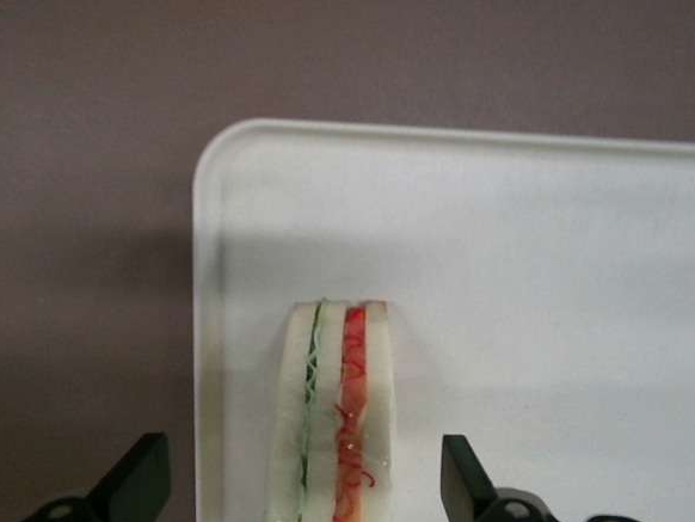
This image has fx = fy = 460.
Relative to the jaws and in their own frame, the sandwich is 0.007 m right, 0.009 m down and 0.016 m forward.
